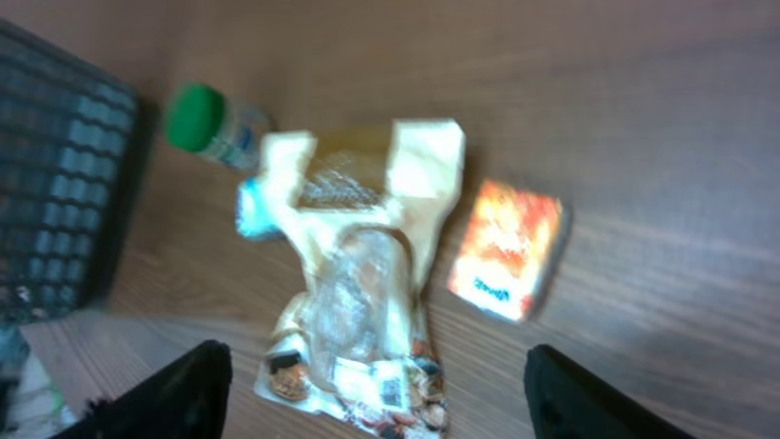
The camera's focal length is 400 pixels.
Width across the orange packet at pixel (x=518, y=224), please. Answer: Probably around 5.3 centimeters.
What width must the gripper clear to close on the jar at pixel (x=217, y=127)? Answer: My estimate is 6.0 centimeters.
